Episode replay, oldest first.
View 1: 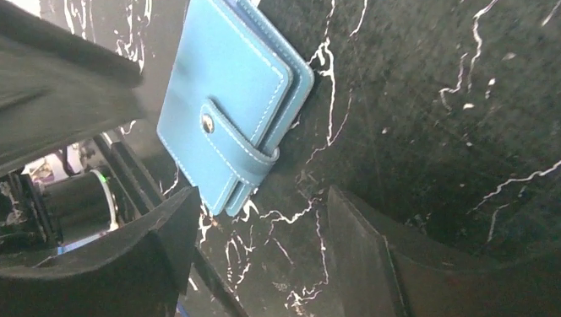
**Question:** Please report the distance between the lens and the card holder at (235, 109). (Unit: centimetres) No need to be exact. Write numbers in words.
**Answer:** sixteen centimetres

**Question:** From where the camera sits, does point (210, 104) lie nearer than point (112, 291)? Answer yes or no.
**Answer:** no

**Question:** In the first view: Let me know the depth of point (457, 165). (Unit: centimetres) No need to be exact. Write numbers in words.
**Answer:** twelve centimetres

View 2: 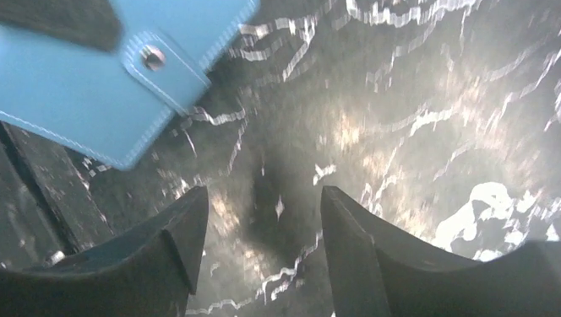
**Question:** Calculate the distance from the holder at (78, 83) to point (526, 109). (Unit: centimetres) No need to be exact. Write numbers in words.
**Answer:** twenty-four centimetres

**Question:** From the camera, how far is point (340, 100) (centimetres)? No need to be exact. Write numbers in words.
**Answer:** twenty-two centimetres

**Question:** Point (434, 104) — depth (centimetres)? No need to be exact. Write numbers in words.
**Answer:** twenty-two centimetres

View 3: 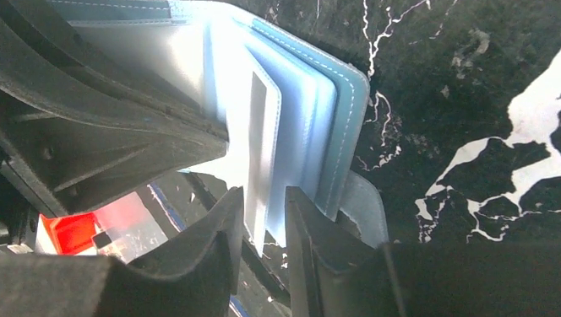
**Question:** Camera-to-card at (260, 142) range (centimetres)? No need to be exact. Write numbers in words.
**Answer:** fourteen centimetres

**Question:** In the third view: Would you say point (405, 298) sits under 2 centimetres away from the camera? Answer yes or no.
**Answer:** no

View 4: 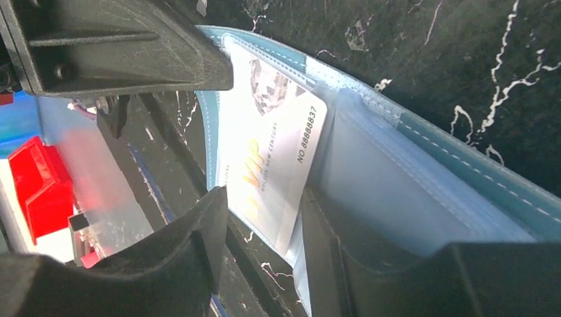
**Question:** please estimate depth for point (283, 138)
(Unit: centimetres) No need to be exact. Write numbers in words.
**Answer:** fourteen centimetres

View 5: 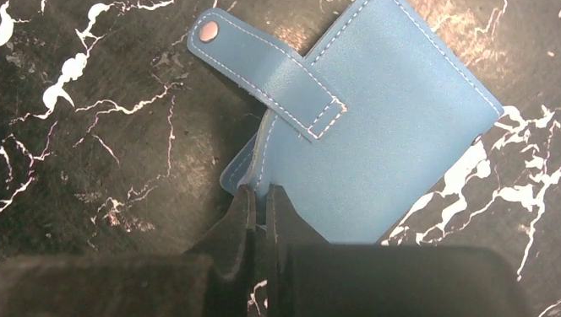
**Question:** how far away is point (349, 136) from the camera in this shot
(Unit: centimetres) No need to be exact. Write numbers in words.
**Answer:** sixteen centimetres

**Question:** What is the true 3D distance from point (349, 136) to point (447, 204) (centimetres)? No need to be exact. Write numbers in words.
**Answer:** six centimetres

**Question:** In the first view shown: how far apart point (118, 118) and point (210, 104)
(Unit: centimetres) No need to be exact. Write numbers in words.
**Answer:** four centimetres

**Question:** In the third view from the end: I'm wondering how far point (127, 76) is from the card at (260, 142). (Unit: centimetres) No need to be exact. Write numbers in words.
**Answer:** seven centimetres

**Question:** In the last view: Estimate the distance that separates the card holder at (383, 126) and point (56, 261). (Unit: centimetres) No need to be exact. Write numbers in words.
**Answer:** fifteen centimetres

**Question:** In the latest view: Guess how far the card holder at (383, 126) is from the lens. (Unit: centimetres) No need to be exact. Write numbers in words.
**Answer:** sixteen centimetres

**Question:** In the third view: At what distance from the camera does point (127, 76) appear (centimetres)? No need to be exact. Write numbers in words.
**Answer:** fifteen centimetres

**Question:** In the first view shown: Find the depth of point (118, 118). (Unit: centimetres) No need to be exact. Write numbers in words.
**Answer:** fifteen centimetres

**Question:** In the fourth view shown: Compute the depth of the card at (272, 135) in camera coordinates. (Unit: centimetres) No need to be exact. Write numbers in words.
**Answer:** fifteen centimetres

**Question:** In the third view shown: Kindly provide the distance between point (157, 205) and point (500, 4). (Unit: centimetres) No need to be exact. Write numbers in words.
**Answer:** thirty-three centimetres

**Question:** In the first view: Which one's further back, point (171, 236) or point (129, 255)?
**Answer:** point (171, 236)

